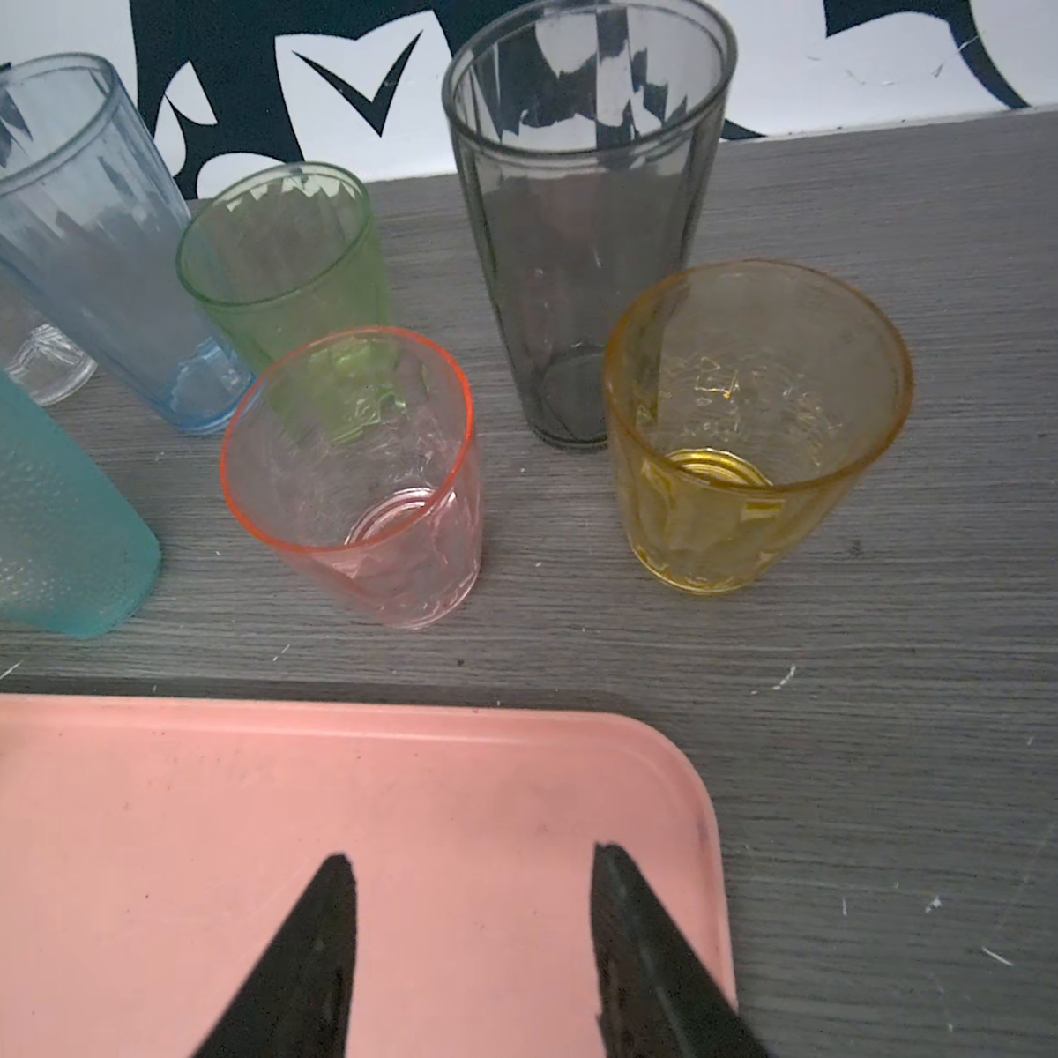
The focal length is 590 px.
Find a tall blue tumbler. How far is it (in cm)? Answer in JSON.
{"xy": [75, 240], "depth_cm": 22.2}
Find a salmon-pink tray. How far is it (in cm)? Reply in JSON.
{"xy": [152, 821], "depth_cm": 23.1}
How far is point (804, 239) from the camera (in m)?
0.32
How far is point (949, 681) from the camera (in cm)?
21.0
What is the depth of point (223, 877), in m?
0.22
